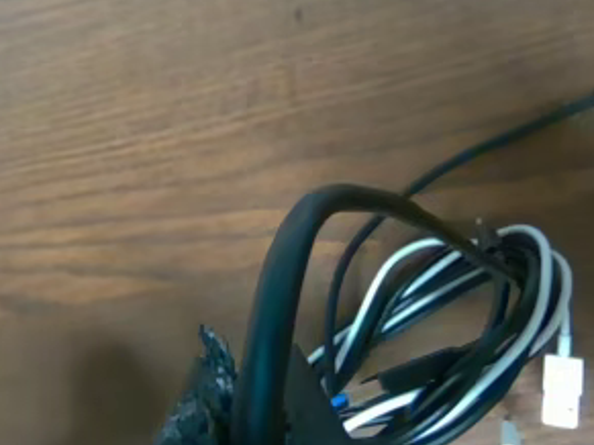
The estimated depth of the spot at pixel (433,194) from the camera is 32 cm.
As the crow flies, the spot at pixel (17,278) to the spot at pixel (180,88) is 14 cm.
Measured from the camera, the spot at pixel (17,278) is 36 cm away.
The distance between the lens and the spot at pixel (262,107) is 35 cm.
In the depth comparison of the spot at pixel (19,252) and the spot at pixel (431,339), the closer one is the spot at pixel (431,339).
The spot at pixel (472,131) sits 32 cm from the camera.
